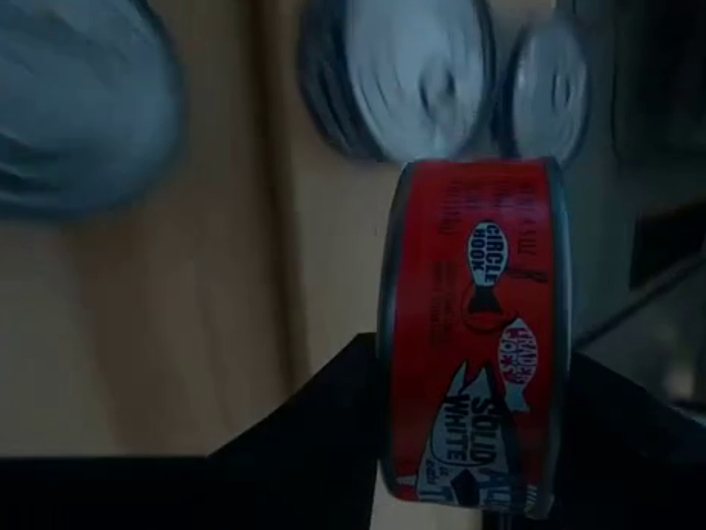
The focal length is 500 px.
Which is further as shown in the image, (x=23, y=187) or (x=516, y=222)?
(x=23, y=187)

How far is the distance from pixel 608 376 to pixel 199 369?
0.20 metres

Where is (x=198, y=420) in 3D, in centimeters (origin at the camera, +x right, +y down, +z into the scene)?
(-7.3, 7.4, 24.4)

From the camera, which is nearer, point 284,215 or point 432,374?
point 432,374

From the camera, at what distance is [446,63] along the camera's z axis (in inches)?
8.11

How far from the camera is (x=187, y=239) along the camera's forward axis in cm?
22.5

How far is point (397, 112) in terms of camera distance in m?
0.19

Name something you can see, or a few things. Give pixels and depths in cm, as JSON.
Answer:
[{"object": "red tin", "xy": [470, 336], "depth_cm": 8.0}]

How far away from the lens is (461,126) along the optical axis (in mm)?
218

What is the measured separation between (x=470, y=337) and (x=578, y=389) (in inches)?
0.73

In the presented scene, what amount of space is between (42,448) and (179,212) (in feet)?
0.35

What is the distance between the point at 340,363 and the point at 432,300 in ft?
0.06

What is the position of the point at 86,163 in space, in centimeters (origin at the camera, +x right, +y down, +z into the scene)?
(-8.5, -3.3, 16.8)

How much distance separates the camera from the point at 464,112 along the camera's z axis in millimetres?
218

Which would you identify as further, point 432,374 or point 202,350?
point 202,350

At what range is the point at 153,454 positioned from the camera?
233mm

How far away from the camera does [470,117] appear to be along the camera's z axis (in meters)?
0.22

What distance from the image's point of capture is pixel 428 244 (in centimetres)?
8.6
